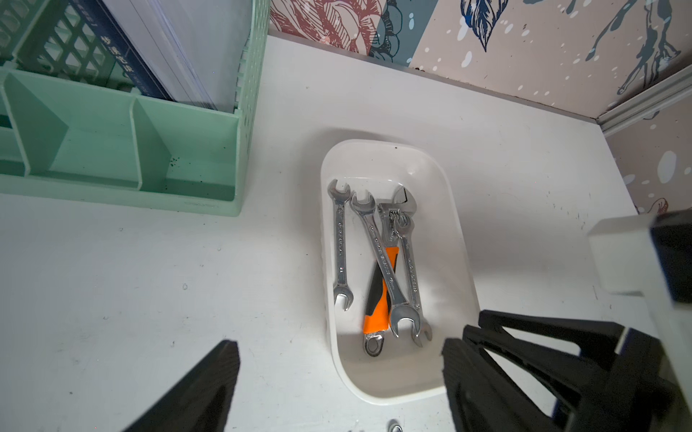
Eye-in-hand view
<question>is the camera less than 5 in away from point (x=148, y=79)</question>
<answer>no</answer>
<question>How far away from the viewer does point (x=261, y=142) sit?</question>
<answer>The distance between the lens and point (x=261, y=142) is 12.8 in.</answer>
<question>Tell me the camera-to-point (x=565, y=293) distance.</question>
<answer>Point (x=565, y=293) is at a depth of 15.6 in.</answer>
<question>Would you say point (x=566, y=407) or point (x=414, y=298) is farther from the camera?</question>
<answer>Of point (x=566, y=407) and point (x=414, y=298), the camera is farther from point (x=414, y=298).</answer>
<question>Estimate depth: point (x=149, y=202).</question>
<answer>Relative to the camera, point (x=149, y=202) sits at a depth of 9.7 in.</answer>
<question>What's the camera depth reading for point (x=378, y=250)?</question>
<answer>Point (x=378, y=250) appears at a camera distance of 12.0 in.</answer>
